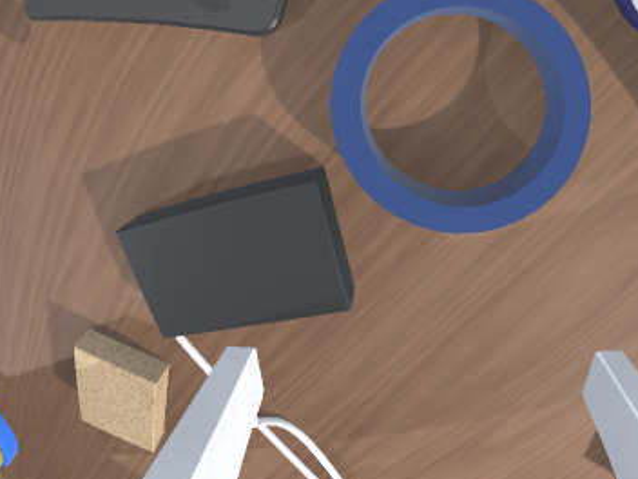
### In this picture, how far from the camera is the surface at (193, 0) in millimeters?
Roughly 165mm.

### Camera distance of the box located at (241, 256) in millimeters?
Roughly 189mm.

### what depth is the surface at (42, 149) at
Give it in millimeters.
Roughly 211mm.

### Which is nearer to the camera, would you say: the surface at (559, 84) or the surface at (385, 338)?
The surface at (559, 84).

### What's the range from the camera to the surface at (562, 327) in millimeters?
Roughly 200mm.

